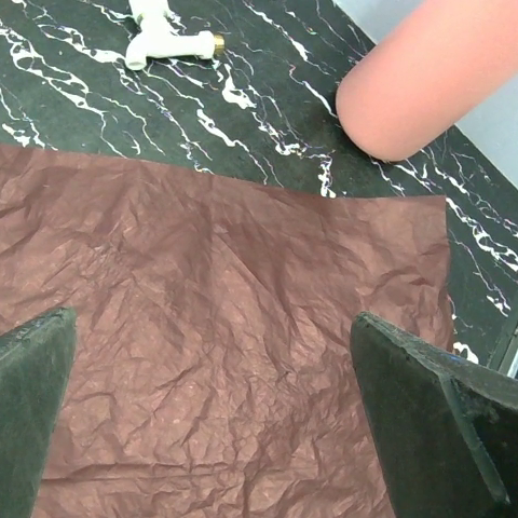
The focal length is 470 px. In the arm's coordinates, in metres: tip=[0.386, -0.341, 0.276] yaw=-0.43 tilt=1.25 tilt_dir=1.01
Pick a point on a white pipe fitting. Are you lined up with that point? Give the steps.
White pipe fitting: pixel (158, 42)
Going straight down, the gripper lands at: (100, 385)
Offset right in the image: about 0.023 m
Offset up in the image: about 0.329 m
Image right, in the arm's axes = (cos(yaw), sin(yaw)) = (cos(-0.43), sin(-0.43)) = (0.909, -0.417)
Image up, in the arm's axes = (-sin(yaw), cos(yaw)) = (0.417, 0.909)
Move = offset right * image right + offset up * image up = 0.023 * (0.909, -0.417) + 0.329 * (0.417, 0.909) = (0.158, 0.289) m
New position = tip + move = (0.386, -0.341) + (0.158, 0.289) = (0.544, -0.052) m
Length of the move = sqrt(0.158^2 + 0.289^2) = 0.329 m
Lined up (within 0.02 m)? 0.329 >= 0.02, so no
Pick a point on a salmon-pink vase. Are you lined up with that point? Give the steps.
Salmon-pink vase: pixel (466, 42)
Going straight down, the gripper lands at: (100, 385)
Offset right in the image: about 0.264 m
Offset up in the image: about 0.284 m
Image right, in the arm's axes = (cos(yaw), sin(yaw)) = (cos(-0.43), sin(-0.43)) = (0.909, -0.417)
Image up, in the arm's axes = (-sin(yaw), cos(yaw)) = (0.417, 0.909)
Move = offset right * image right + offset up * image up = 0.264 * (0.909, -0.417) + 0.284 * (0.417, 0.909) = (0.358, 0.148) m
New position = tip + move = (0.386, -0.341) + (0.358, 0.148) = (0.744, -0.193) m
Length of the move = sqrt(0.358^2 + 0.148^2) = 0.387 m
Lined up (within 0.02 m)? 0.387 >= 0.02, so no
